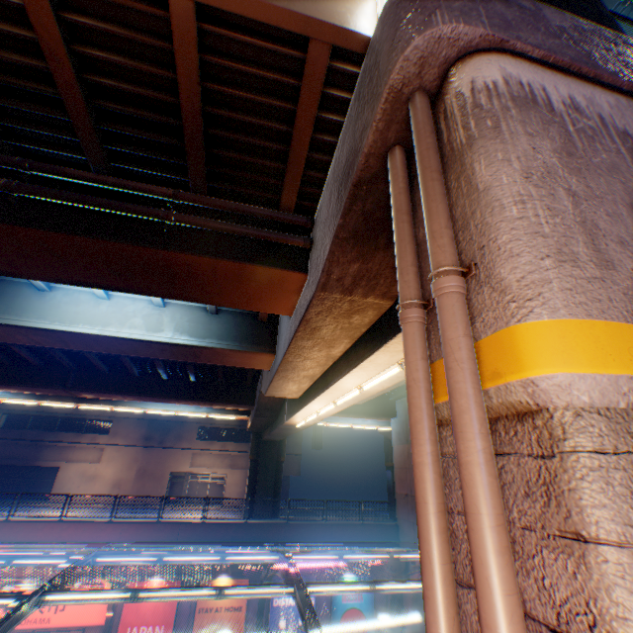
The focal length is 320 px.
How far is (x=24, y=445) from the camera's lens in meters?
34.5

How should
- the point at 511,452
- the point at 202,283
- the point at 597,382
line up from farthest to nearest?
the point at 202,283 > the point at 511,452 > the point at 597,382

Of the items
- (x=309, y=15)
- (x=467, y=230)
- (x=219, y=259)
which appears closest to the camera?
(x=467, y=230)

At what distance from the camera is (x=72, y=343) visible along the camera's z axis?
36.4 feet

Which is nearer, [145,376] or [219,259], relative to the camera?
[219,259]

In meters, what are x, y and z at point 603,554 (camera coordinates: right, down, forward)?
(1.31, 1.09, 1.45)

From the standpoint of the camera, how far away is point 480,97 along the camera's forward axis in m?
2.77

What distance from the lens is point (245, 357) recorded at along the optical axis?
1174 cm

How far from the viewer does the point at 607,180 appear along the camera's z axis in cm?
250

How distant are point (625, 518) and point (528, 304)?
44.1 inches

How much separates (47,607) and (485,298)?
24.1 metres

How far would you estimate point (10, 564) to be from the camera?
11078mm

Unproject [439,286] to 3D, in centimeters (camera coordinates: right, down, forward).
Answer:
(89, -22, 229)

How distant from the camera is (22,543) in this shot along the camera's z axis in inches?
637

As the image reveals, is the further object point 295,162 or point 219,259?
point 219,259

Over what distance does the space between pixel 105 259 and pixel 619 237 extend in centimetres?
757

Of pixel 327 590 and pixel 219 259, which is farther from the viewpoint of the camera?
pixel 327 590

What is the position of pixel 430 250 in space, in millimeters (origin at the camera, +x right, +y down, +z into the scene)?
(898, -517, 2488)

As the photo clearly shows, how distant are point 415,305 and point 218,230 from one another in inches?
182

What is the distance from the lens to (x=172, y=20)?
4023mm

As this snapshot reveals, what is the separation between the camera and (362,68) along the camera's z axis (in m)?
4.32

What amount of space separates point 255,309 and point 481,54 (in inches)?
250

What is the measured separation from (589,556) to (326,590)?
450 inches
